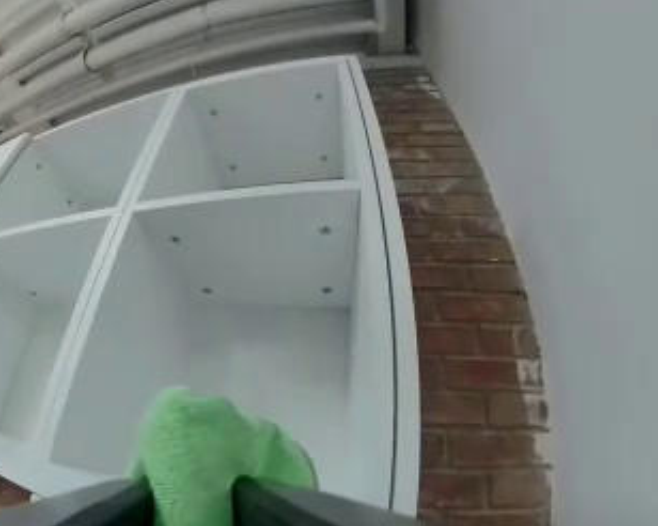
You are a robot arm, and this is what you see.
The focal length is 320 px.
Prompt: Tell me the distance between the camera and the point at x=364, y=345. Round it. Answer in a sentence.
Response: The point at x=364, y=345 sits 32 centimeters from the camera.

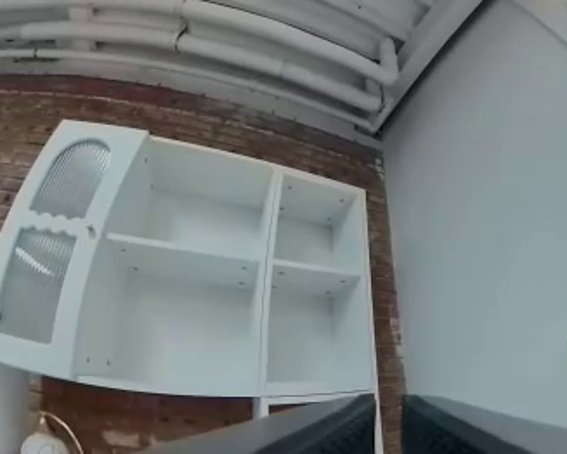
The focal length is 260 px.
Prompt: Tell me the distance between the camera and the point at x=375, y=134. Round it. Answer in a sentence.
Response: The point at x=375, y=134 sits 162 centimeters from the camera.

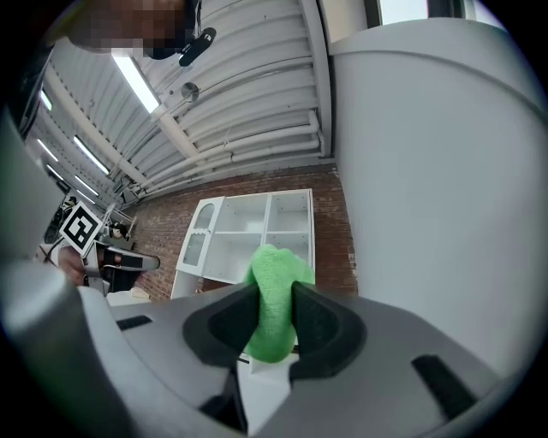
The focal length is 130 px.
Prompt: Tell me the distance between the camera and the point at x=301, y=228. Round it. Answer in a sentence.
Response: The point at x=301, y=228 sits 102 centimeters from the camera.

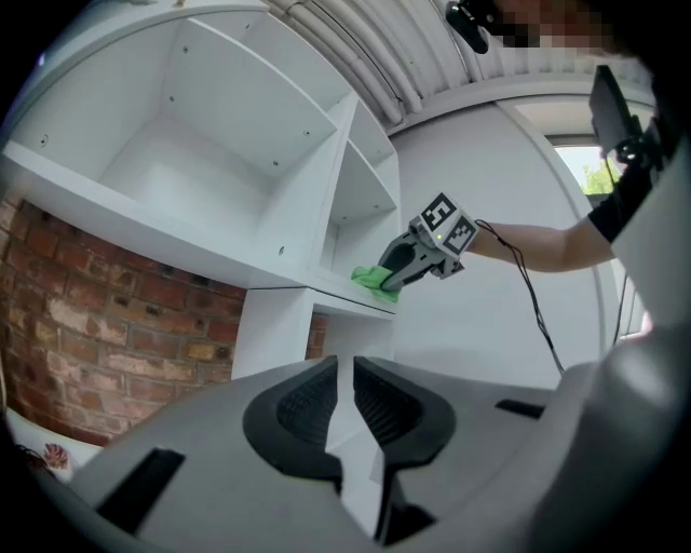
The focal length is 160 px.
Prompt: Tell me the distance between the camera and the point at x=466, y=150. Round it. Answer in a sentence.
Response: The point at x=466, y=150 sits 71 centimeters from the camera.

